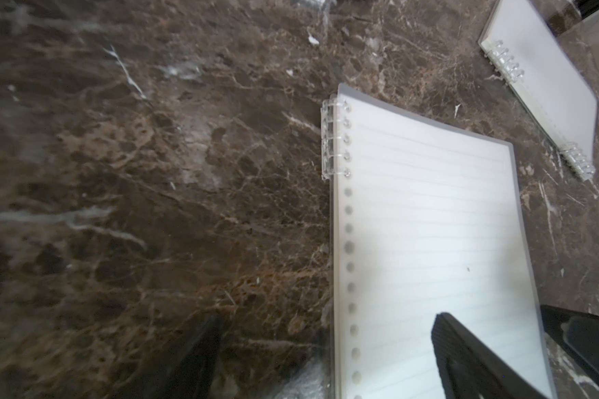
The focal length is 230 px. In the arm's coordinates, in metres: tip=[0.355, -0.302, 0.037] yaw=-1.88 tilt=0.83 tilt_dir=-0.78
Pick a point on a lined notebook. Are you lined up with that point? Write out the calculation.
Lined notebook: pixel (431, 253)
Spot straight below the gripper: (305, 315)
Gap right in the image ≈ 0.085 m
Gap up in the image ≈ 0.028 m
Image right, in the arm's axes = (cos(yaw), sin(yaw)) = (cos(-1.88), sin(-1.88)) = (-0.304, -0.953)
Image up, in the arm's axes = (-sin(yaw), cos(yaw)) = (0.953, -0.304)
Move = gap right × image right + gap up × image up = 0.085 × (-0.304, -0.953) + 0.028 × (0.953, -0.304) = (0.001, -0.090) m
Goal = tip + move = (0.355, -0.302) + (0.001, -0.090) = (0.356, -0.392) m
Length of the move = √(0.001² + (-0.090)²) = 0.090 m
Lined up (within 0.02 m)? 0.090 ≥ 0.02, so no
